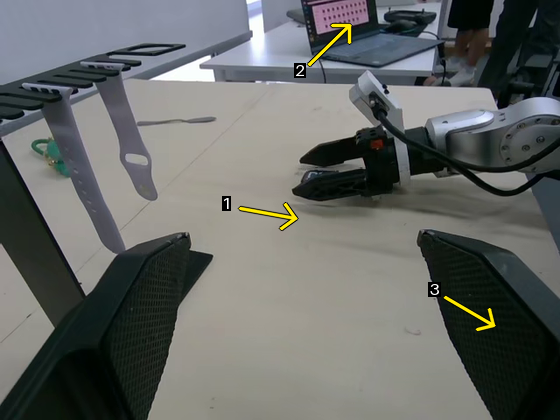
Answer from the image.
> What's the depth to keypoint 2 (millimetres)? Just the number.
1213
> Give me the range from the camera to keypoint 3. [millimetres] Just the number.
69
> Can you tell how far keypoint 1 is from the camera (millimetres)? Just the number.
351
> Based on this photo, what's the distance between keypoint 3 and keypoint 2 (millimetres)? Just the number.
1349
